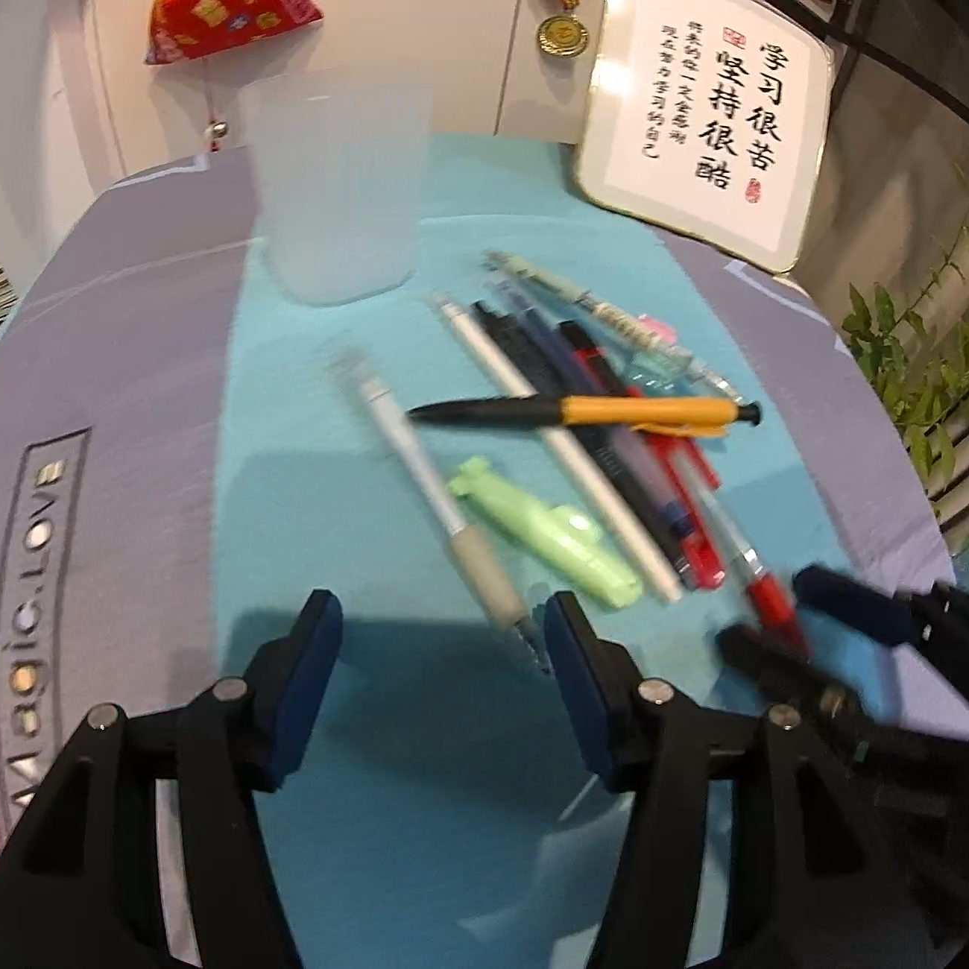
Find a frosted plastic cup and give the pixel.
Answer:
(x=338, y=194)
Find the green highlighter and give the pixel.
Answer:
(x=543, y=537)
Can the camera see the yellow-and-black pen right now? Write 1 for yes and 0 for no.
Answer:
1
